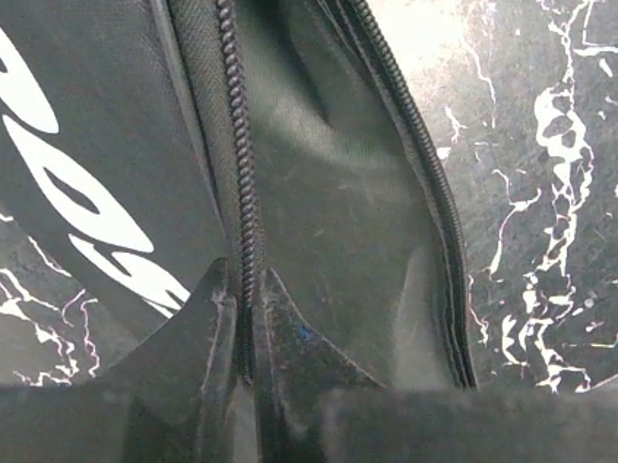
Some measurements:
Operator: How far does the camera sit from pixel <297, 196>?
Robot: Approx. 22.5 centimeters
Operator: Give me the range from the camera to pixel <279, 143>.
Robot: Approx. 21.0 centimeters
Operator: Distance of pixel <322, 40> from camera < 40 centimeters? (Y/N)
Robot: Y
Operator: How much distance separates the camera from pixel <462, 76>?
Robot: Approx. 29.6 centimeters
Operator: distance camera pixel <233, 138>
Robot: Approx. 10.0 centimeters
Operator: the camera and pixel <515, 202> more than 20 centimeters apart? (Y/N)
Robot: Y
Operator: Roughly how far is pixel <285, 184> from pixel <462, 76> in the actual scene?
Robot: Approx. 12.2 centimeters
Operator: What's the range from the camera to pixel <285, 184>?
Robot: Approx. 22.1 centimeters
